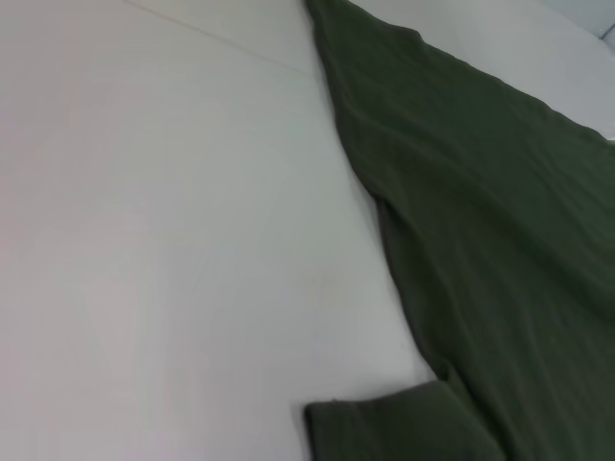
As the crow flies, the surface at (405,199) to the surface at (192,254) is 17.1 centimeters.
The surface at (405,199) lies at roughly 38.2 centimeters from the camera.
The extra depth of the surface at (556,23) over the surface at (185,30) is 69.2 centimeters.
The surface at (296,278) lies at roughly 28.5 centimeters from the camera.
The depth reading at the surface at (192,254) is 26.0 centimeters.
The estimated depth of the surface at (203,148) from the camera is 31.3 centimeters.
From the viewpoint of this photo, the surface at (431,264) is 33.6 centimeters away.
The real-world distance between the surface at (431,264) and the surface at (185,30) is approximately 21.8 centimeters.
